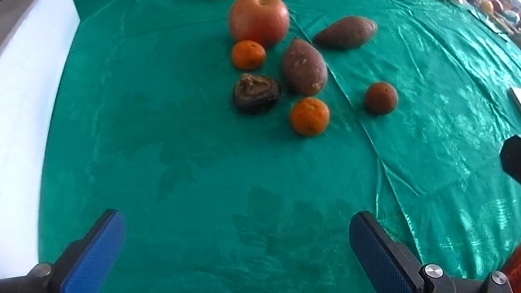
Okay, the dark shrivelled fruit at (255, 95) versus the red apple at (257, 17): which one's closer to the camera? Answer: dark shrivelled fruit
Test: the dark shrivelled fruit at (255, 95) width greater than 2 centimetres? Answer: Yep
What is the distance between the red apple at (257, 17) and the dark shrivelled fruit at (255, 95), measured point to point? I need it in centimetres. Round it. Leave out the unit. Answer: 9
